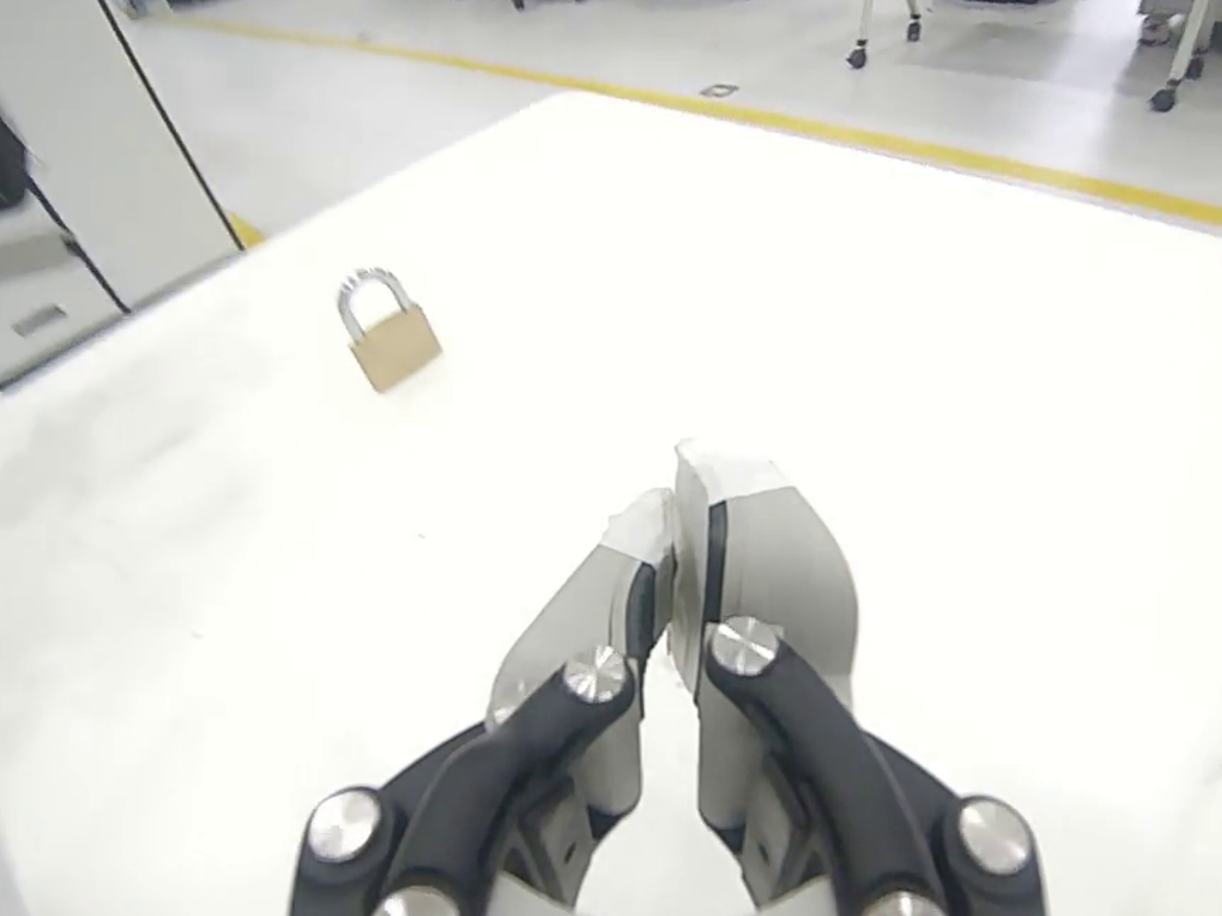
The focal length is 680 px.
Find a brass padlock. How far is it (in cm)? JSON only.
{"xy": [398, 343], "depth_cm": 37.7}
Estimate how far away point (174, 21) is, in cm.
415.0
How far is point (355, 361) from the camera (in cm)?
38.1
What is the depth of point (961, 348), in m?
0.326
